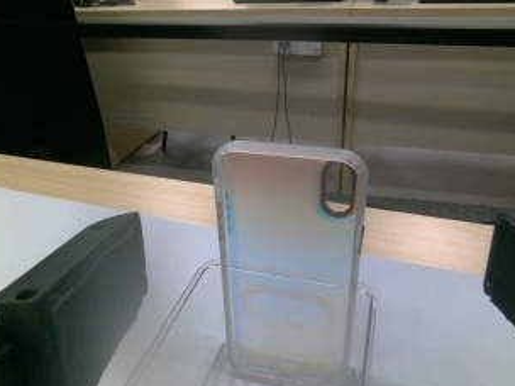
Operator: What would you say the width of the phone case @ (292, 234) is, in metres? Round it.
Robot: 0.08 m
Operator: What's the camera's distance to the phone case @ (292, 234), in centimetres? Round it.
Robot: 19 cm
